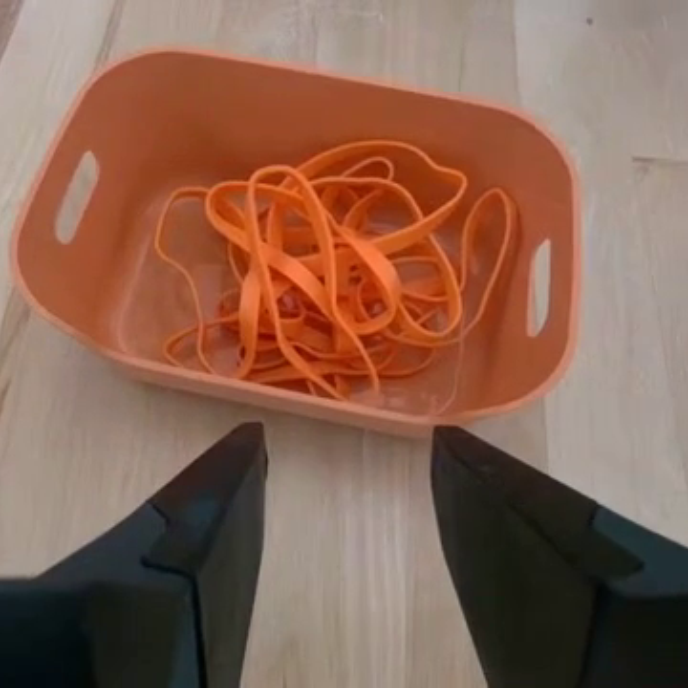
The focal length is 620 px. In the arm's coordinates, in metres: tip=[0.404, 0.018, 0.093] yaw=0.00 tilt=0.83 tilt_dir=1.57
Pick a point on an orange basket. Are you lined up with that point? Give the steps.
Orange basket: at (291, 249)
Spot straight below the gripper: (324, 547)
Offset right in the image ~ -0.011 m
Offset up in the image ~ 0.094 m
Image right, in the arm's axes = (cos(yaw), sin(yaw)) = (cos(0.00), sin(0.00)) = (1.000, 0.000)
Image up, in the arm's axes = (-sin(yaw), cos(yaw)) = (0.000, 1.000)
Move = offset right * image right + offset up * image up = -0.011 * (1.000, 0.000) + 0.094 * (0.000, 1.000) = (-0.011, 0.094) m
Target = tip + move = (0.404, 0.018) + (-0.011, 0.094) = (0.393, 0.112) m
Distance to move = sqrt((-0.011)**2 + 0.094**2) = 0.095 m
Lined up (within 0.02 m)? 0.095 >= 0.02, so no
